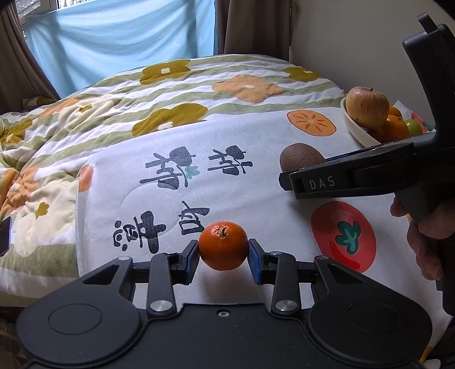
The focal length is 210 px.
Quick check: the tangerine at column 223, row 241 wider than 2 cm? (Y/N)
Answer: Y.
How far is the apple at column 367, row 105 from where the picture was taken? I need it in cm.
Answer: 22.3
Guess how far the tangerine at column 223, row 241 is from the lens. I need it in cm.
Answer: 13.2
